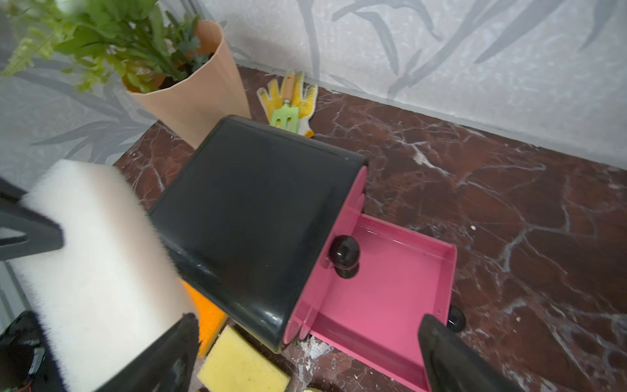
The depth of the spot at (x=159, y=359) is seven centimetres.
The depth of the spot at (x=323, y=111) is fifty-two centimetres.
The depth of the spot at (x=193, y=125) is forty-two centimetres.
The depth of the spot at (x=426, y=189) is thirty-nine centimetres.
